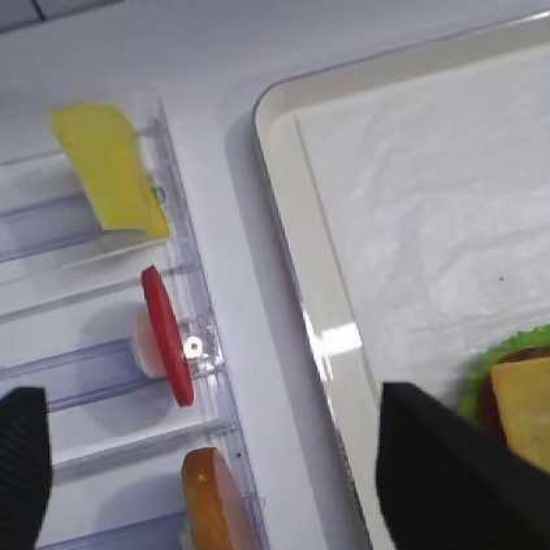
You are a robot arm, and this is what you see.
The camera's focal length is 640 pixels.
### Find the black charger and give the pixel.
not in the image

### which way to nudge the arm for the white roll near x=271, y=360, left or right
white roll not found

